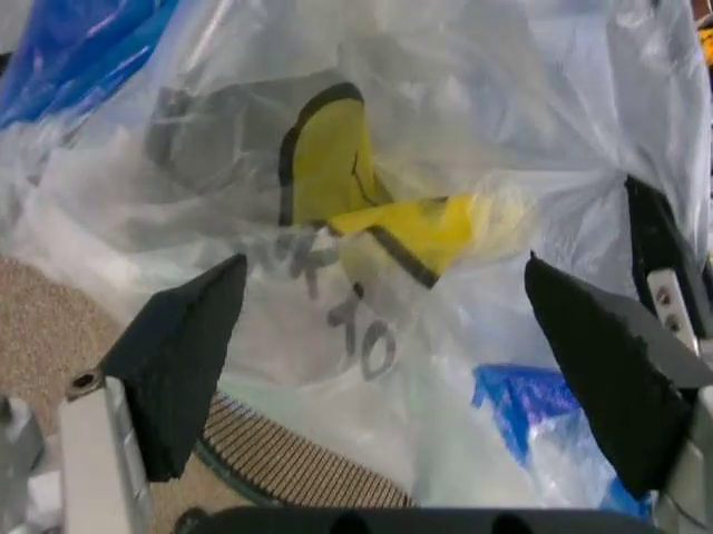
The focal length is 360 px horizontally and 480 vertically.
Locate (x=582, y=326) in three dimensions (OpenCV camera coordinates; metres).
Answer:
(0.058, 0.011, 0.092)

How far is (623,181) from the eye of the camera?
0.557ft

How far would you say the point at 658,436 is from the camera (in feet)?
0.234

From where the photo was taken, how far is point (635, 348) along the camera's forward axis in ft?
0.250

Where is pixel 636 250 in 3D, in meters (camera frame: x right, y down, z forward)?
(0.129, -0.006, 0.165)

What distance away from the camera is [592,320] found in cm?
8.9

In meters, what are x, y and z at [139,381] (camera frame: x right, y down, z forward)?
(-0.046, 0.018, 0.076)

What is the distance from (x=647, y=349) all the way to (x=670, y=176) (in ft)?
0.402

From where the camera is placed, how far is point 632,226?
0.166 metres

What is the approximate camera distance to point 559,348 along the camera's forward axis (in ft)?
0.334

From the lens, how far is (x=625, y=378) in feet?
0.259

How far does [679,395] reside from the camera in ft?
0.221

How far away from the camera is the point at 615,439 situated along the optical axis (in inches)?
3.23
